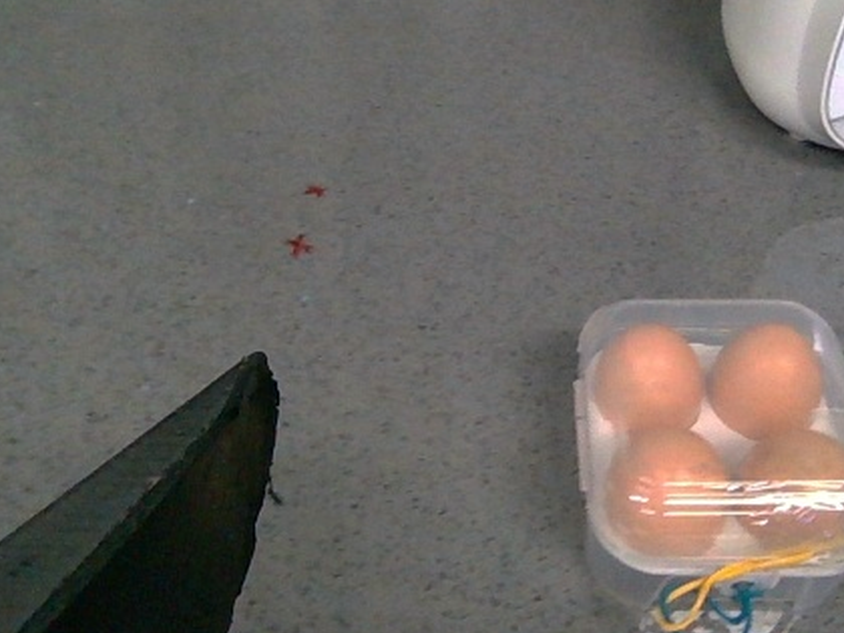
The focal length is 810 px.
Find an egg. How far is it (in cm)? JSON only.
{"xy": [764, 384], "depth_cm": 29.7}
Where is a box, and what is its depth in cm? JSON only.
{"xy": [836, 515], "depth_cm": 25.2}
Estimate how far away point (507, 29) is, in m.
0.64
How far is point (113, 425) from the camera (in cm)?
32.6
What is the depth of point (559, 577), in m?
0.29
